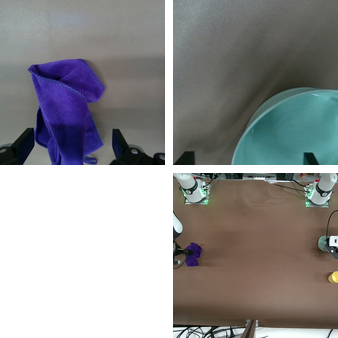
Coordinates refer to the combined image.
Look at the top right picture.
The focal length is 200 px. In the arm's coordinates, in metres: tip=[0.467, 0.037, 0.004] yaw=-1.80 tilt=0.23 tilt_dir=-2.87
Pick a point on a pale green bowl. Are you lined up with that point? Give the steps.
Pale green bowl: at (311, 147)
Going straight down, the gripper lands at: (249, 154)
Error right in the image ≈ 0.062 m
Error up in the image ≈ -0.009 m (as if seen from straight overhead; perspective puts the point's pixel above the landing spot)
Image right, in the arm's axes = (cos(yaw), sin(yaw)) = (cos(-1.80), sin(-1.80)) = (-0.227, -0.974)
Image up, in the arm's axes = (-sin(yaw), cos(yaw)) = (0.974, -0.227)
Move = error right × image right + error up × image up = 0.062 × (-0.227, -0.974) + (-0.009) × (0.974, -0.227) = (-0.023, -0.058) m
Target = tip + move = (0.467, 0.037) + (-0.023, -0.058) = (0.444, -0.021) m
Length of the move = √((-0.023)² + (-0.058)²) = 0.062 m
Lined up (within 0.02 m)? 0.062 ≥ 0.02, so no
